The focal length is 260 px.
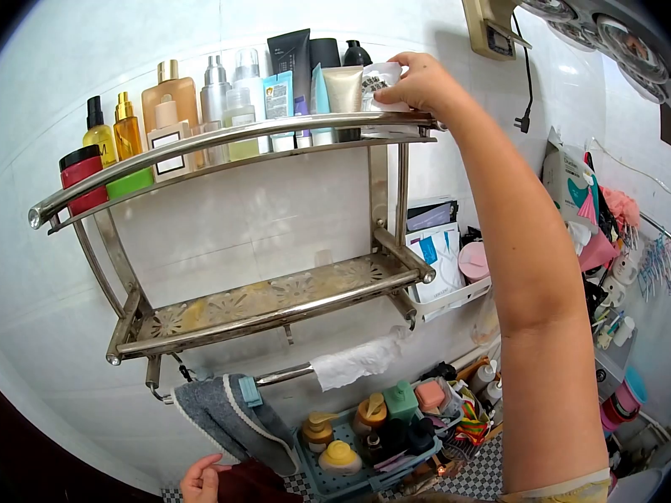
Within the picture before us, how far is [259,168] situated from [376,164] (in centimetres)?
19.2

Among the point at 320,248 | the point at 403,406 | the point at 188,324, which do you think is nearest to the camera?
the point at 188,324

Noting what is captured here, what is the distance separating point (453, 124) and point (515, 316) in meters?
0.16

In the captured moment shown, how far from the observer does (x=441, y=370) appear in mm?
807

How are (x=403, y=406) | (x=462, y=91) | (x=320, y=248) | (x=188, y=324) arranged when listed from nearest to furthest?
(x=462, y=91) < (x=188, y=324) < (x=320, y=248) < (x=403, y=406)

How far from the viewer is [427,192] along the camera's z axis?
468 millimetres

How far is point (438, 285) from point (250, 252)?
1.144 feet

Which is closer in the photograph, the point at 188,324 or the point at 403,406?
the point at 188,324

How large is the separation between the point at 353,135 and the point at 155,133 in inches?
8.66

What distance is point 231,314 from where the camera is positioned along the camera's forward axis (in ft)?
1.15

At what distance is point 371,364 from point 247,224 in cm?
30.7

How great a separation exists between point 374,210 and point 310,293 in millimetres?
186

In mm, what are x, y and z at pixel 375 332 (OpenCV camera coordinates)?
(95, 194, 594)

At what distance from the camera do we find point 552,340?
125mm

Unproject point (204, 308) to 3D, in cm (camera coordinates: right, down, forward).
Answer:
(-20.4, 8.8, 35.9)

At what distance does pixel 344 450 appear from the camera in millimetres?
434

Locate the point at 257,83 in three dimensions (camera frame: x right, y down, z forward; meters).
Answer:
(-0.097, -0.211, 0.263)

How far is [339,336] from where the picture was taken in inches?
22.33

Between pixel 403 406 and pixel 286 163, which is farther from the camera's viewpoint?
pixel 403 406

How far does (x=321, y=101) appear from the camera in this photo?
0.25 metres

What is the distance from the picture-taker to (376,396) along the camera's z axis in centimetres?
46.3

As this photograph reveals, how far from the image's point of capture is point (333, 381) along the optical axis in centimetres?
39.2

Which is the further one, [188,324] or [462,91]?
[188,324]
